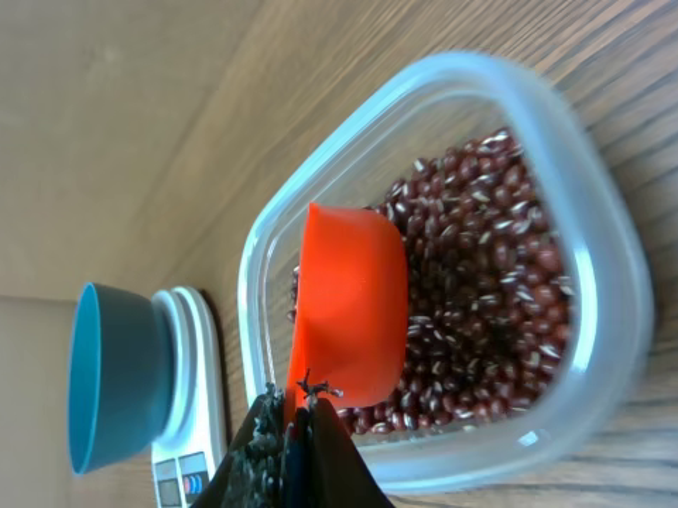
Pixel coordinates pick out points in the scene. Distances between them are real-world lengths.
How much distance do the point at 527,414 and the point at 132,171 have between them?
62.8 centimetres

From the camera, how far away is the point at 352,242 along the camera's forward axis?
12.9 cm

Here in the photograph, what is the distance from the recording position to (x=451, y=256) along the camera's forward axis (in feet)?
0.538

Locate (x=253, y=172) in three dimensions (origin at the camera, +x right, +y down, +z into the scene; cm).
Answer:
(-7.4, -7.0, 39.1)

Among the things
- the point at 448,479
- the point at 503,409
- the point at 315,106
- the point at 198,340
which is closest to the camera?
the point at 448,479

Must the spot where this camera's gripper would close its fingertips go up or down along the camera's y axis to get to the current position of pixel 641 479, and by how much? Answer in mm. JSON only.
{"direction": "down", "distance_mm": 36}

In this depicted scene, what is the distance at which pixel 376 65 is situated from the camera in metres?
0.275

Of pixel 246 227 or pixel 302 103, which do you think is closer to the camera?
pixel 302 103

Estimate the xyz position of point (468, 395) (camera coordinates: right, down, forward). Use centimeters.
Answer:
(4.3, 4.8, 15.9)

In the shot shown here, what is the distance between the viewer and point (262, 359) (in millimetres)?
207

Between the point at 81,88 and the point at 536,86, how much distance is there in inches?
19.54

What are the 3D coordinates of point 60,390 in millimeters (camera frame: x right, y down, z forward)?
(-665, 325, 1042)

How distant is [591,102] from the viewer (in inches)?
6.80

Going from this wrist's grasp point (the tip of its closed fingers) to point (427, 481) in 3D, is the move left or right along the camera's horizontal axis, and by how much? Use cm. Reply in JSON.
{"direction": "right", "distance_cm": 3.1}

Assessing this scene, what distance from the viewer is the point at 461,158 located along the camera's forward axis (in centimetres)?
16.5

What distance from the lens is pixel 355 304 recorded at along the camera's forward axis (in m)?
0.122

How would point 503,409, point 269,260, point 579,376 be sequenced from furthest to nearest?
1. point 269,260
2. point 503,409
3. point 579,376

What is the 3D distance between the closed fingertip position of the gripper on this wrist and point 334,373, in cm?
2.8

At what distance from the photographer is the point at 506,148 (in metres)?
0.152

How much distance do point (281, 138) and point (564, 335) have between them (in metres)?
0.274

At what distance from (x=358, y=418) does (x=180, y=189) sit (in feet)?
1.429

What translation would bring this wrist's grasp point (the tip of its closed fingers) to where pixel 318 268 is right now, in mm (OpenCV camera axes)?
(1, -30, 29)

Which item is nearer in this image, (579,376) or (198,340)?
(579,376)

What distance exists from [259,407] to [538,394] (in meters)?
0.093

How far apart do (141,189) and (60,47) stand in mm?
275

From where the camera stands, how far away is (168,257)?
1.834 ft

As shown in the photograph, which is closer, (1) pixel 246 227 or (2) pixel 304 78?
(2) pixel 304 78
